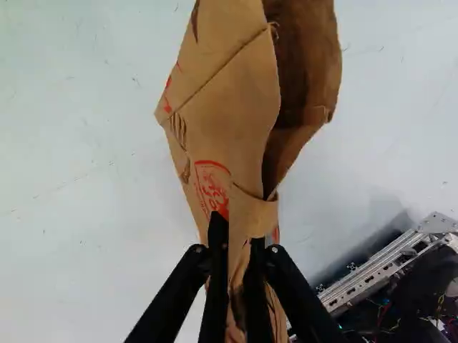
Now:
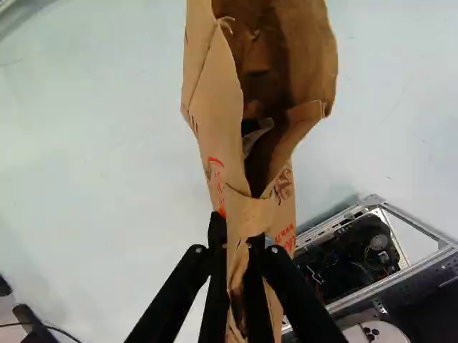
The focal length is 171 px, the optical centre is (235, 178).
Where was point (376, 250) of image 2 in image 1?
[452, 297]
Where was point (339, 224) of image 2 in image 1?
[394, 263]
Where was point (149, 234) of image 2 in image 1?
[125, 303]
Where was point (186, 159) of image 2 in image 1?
[157, 198]
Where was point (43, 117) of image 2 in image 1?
out of view
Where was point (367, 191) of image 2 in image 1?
[419, 205]
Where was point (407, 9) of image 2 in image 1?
out of view
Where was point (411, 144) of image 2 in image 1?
out of view
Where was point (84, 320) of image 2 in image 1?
out of view
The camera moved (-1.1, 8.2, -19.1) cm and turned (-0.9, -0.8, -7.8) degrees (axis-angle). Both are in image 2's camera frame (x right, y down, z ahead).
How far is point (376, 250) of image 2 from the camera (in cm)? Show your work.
In image 1: (452, 297)
Lens distortion: too large to triangulate
Depth ~ 51.1 cm
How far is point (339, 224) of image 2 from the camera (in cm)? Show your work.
In image 1: (394, 263)
Lens distortion: too large to triangulate
Depth ~ 56.6 cm
